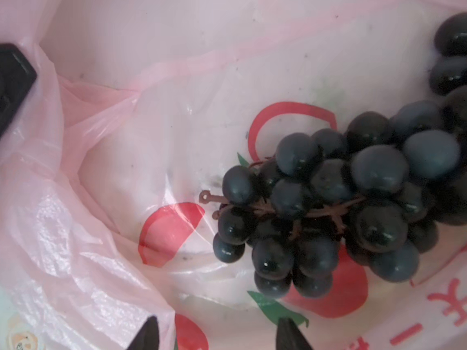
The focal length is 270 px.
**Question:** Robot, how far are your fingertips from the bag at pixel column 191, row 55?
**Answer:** 0.142 metres

